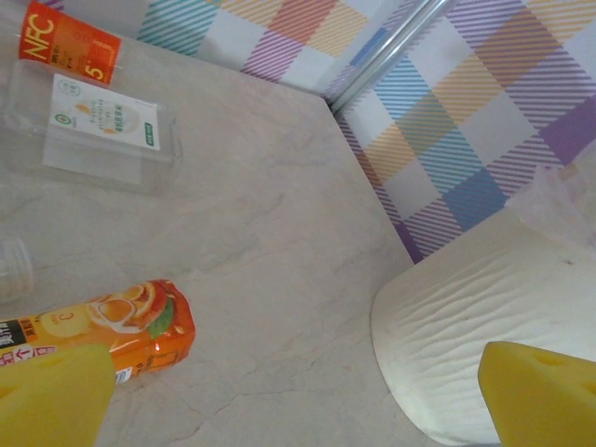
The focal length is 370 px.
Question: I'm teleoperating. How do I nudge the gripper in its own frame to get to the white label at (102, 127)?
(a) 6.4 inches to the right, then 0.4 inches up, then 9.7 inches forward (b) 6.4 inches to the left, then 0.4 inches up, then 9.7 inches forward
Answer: b

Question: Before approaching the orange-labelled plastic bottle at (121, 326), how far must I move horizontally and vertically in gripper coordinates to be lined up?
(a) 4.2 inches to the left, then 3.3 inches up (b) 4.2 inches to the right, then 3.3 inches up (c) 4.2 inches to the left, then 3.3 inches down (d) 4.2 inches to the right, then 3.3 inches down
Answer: c

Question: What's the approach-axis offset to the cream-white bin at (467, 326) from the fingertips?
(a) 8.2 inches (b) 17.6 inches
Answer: a

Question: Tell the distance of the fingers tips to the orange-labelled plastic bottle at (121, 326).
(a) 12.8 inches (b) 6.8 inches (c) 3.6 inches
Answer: b

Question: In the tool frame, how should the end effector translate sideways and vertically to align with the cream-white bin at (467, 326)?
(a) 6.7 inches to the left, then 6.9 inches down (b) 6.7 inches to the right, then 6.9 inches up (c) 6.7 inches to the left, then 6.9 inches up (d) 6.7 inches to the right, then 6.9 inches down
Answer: d

